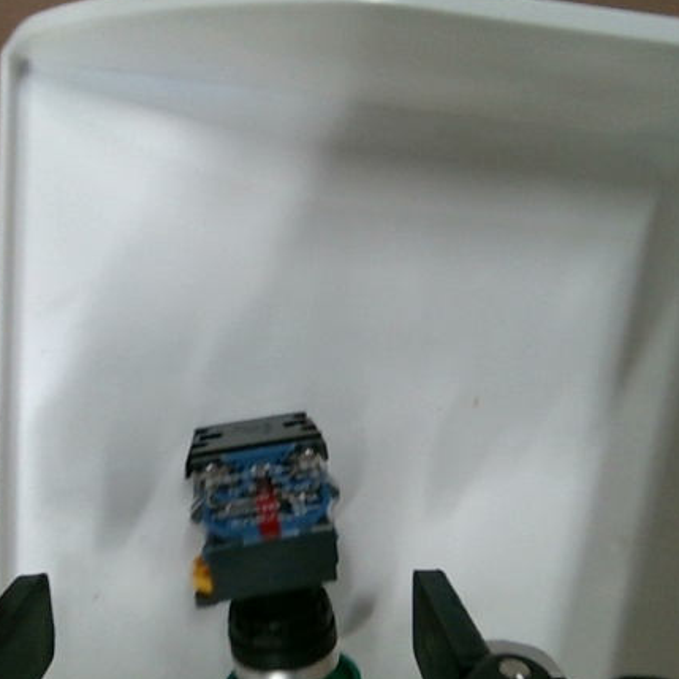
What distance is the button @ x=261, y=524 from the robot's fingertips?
24 millimeters
